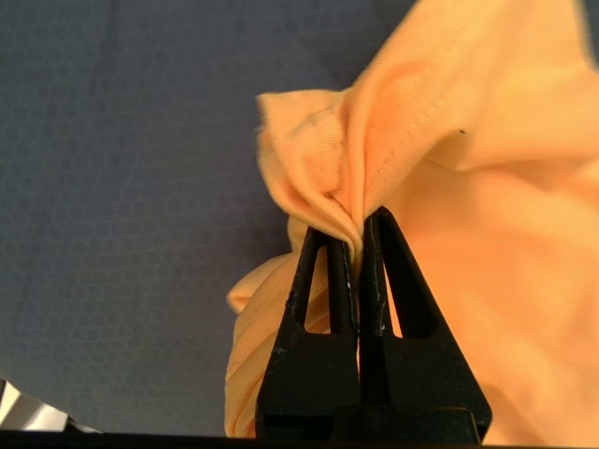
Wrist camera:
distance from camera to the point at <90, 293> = 7.6 inches.
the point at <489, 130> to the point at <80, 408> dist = 9.0 inches.
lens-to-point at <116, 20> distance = 7.3 inches.
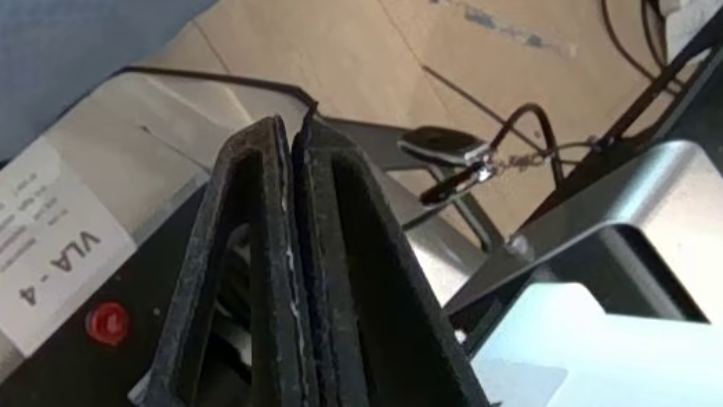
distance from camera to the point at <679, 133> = 16.0 inches.
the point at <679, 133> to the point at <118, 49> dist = 9.4 inches.
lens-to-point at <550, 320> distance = 13.9 inches.
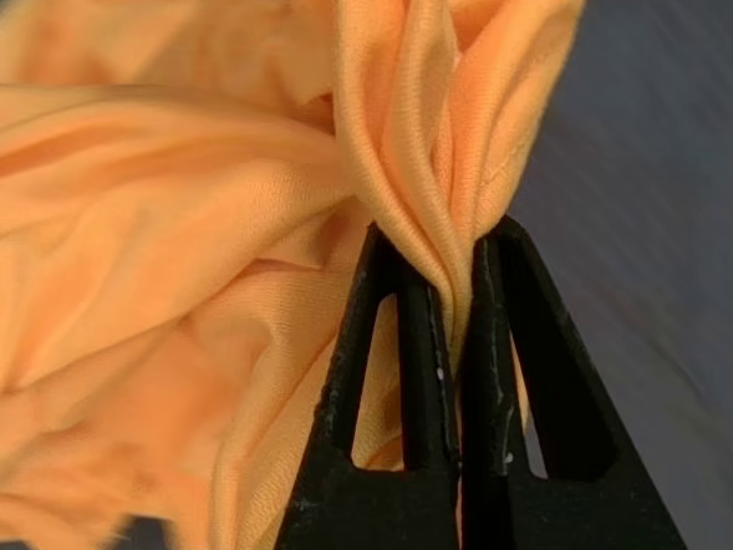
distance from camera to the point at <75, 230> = 7.0 inches.
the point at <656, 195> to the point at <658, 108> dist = 1.2 inches.
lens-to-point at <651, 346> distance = 11.5 inches.
